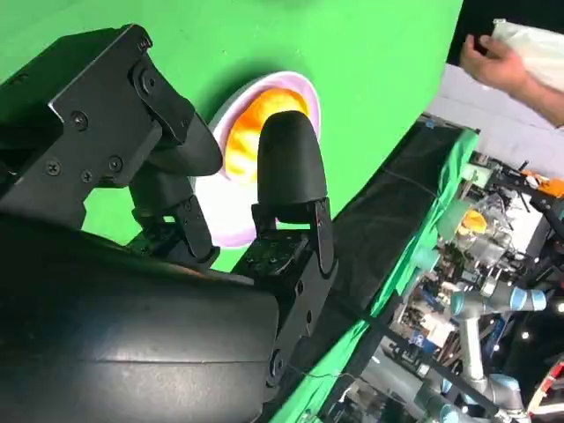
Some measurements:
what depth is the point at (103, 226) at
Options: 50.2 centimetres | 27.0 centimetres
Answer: 27.0 centimetres
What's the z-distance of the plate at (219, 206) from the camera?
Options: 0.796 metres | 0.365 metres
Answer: 0.365 metres
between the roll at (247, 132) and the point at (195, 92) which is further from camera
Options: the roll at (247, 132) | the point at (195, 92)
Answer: the roll at (247, 132)
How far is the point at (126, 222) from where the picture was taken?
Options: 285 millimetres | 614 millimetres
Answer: 285 millimetres
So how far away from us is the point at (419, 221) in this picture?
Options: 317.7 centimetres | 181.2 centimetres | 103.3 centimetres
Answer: 103.3 centimetres
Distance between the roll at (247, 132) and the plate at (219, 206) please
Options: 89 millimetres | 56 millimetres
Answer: 89 millimetres
